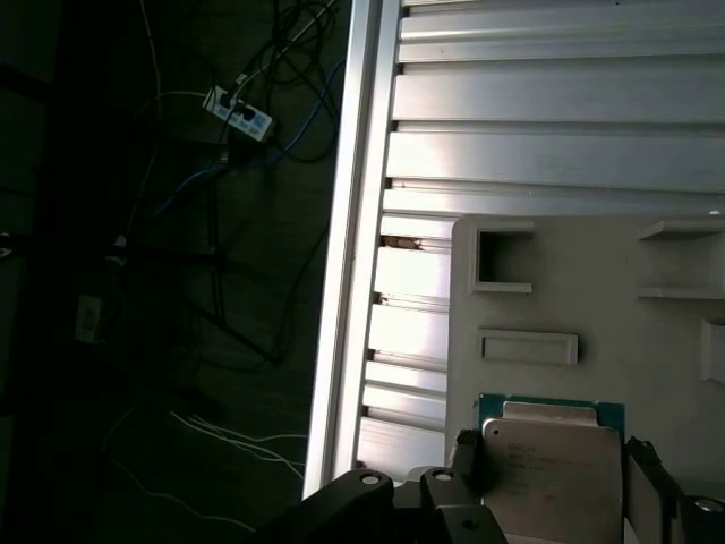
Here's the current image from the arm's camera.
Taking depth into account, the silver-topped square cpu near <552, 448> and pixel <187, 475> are 1242 mm apart.
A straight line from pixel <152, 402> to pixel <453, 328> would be 1189 mm long.
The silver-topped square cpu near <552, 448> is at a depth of 152 mm.
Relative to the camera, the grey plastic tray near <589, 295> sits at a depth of 245 mm.
